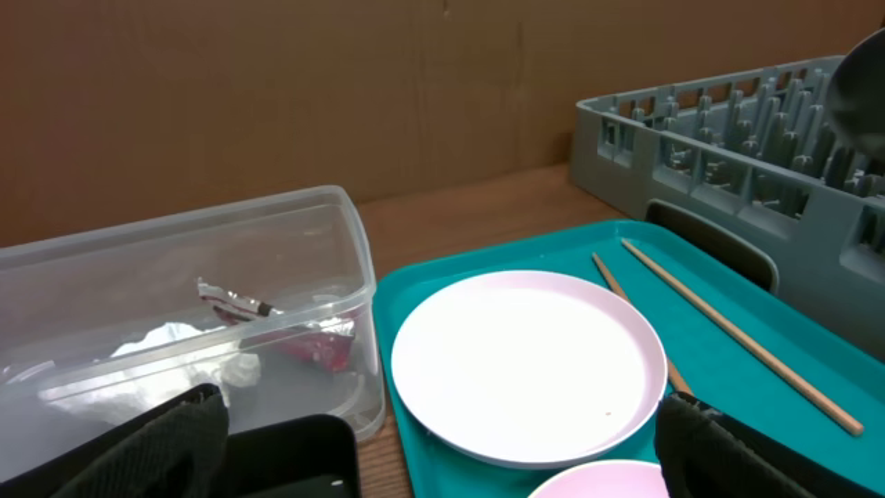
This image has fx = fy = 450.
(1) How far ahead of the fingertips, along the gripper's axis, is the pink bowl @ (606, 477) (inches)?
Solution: It's 2.6 in.
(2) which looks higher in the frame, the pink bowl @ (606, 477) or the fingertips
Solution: The fingertips are higher in the frame.
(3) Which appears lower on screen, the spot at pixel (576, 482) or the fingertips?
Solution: The spot at pixel (576, 482) is lower in the photo.
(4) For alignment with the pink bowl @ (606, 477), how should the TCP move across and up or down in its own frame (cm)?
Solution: You'd move 7.4 cm to the right and 10.9 cm down.
